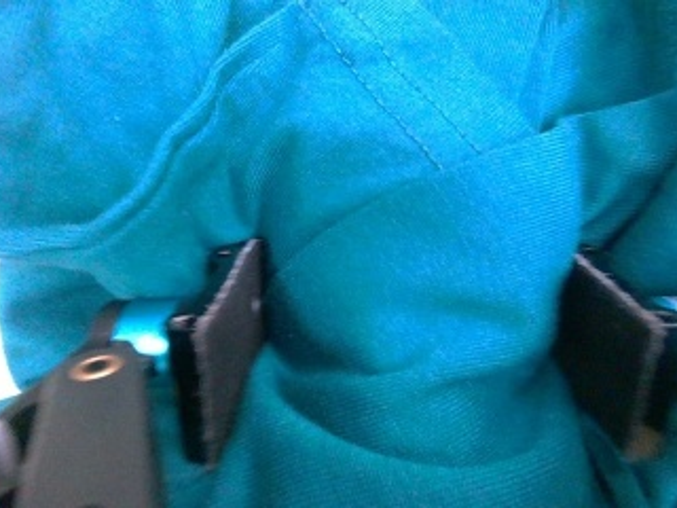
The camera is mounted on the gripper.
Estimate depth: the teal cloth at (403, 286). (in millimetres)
Approximately 81 millimetres.

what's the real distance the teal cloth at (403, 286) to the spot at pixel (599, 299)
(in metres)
0.036 metres or so.

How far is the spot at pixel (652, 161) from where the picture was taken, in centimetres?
Roughly 8.6 centimetres.

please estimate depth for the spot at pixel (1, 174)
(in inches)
Depth: 3.7 inches.

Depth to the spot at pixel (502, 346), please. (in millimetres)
Close to 80 millimetres.

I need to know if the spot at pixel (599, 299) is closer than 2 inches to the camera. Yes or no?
No

